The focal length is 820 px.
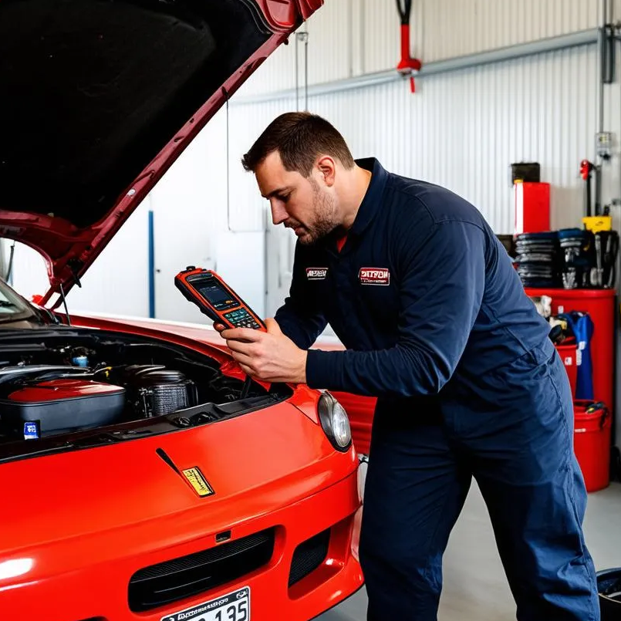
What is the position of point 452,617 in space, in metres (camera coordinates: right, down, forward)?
(0.49, 1.07, 2.82)

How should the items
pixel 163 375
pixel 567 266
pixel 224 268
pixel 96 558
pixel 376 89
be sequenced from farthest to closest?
1. pixel 224 268
2. pixel 376 89
3. pixel 567 266
4. pixel 163 375
5. pixel 96 558

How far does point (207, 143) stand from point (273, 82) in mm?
1422

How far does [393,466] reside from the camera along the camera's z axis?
2.15 metres

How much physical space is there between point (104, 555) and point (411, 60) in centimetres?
576

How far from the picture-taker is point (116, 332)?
9.79ft

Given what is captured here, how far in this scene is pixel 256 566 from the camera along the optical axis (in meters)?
1.98

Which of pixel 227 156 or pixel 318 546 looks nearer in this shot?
pixel 318 546

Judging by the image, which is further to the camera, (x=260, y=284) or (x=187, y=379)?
(x=260, y=284)

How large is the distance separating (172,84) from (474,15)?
4.30m

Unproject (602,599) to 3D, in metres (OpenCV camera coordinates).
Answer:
(0.87, 0.86, 2.42)

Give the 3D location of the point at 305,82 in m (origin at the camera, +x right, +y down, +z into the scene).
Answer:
(-0.05, -2.16, 7.88)

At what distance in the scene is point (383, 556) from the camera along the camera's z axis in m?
2.15

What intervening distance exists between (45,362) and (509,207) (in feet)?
14.0

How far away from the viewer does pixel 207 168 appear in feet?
30.9

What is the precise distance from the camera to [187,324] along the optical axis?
20.0ft

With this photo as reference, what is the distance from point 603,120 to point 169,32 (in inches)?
151

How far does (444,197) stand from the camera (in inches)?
79.2

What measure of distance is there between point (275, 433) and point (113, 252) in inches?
314

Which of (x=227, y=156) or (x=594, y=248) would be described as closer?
(x=594, y=248)

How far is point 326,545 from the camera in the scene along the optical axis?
2.24 meters

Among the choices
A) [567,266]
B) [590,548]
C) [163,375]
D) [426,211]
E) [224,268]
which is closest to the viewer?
[426,211]

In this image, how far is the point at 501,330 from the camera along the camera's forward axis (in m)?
2.01
